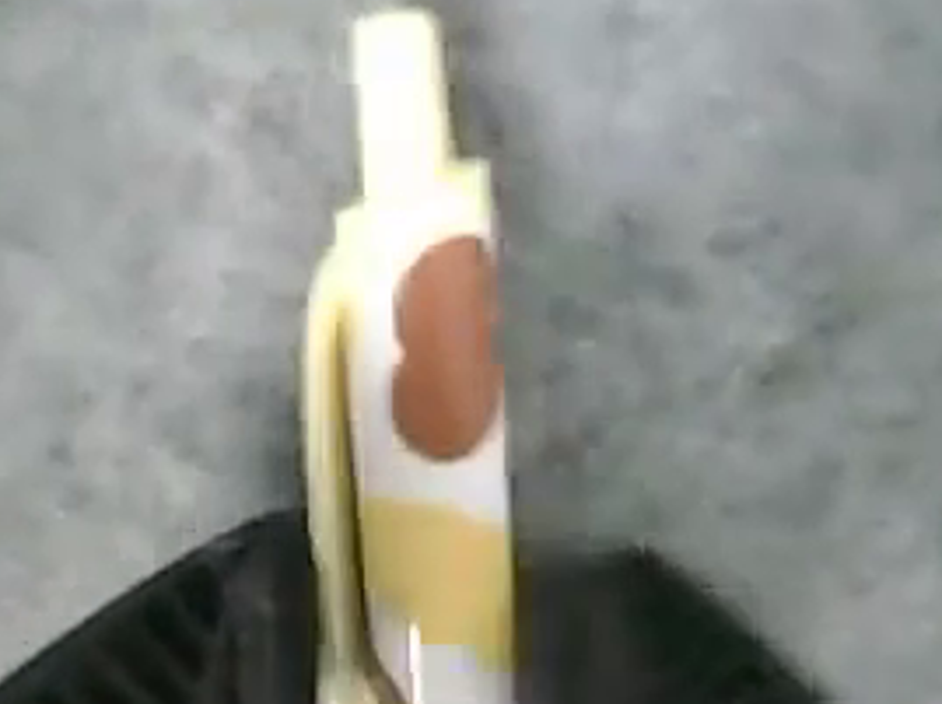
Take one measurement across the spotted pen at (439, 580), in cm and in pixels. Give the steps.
Real span ~ 1.4 cm
Edges: (323, 587), (508, 577)
Apparent span = sqrt((508 - 323)**2 + (587 - 577)**2) = 185 px
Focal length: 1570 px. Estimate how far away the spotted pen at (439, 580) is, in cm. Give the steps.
Distance = focal length * real span / apparent span = 1570 * 1.4 / 185 = 11.9 cm
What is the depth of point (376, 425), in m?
0.115
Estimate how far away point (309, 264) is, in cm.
11.7
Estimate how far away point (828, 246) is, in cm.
11.8
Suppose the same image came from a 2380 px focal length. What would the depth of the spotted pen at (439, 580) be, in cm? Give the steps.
Distance = focal length * real span / apparent span = 2380 * 1.4 / 185 = 18.0 cm
